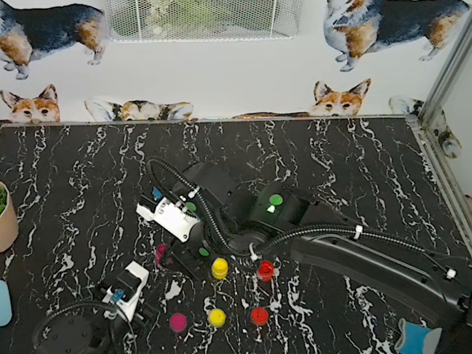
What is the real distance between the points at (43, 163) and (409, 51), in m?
0.950
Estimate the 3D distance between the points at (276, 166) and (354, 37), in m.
0.362
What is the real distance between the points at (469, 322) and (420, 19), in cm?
84.2
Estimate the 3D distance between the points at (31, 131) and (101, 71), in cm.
25.3
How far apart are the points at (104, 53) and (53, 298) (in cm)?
58.2
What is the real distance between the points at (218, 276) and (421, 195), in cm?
53.1
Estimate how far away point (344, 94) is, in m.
1.234
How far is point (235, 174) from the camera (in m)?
1.128
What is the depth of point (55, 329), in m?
0.601
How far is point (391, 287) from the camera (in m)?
0.479
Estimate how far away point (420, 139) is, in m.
1.229
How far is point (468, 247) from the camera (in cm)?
100.6
